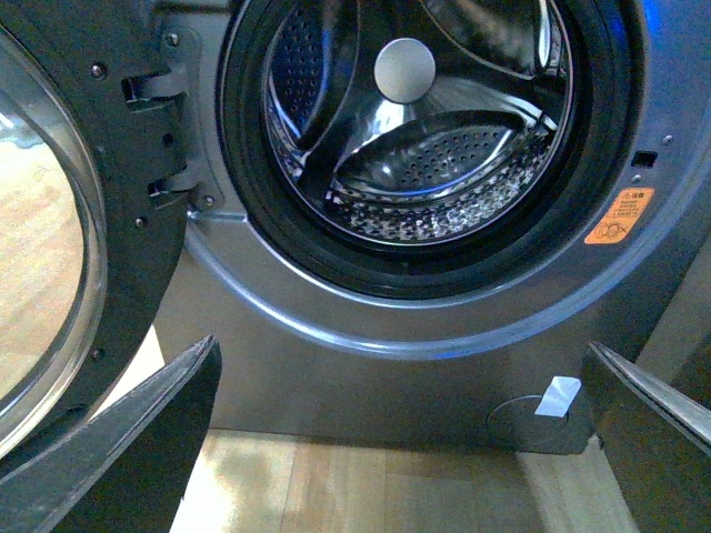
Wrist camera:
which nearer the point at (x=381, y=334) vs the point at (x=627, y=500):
the point at (x=627, y=500)
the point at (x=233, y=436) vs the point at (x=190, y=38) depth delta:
32 cm
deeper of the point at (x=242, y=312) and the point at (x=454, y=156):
the point at (x=454, y=156)
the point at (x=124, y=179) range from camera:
35 cm
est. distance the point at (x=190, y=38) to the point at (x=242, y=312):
30 cm
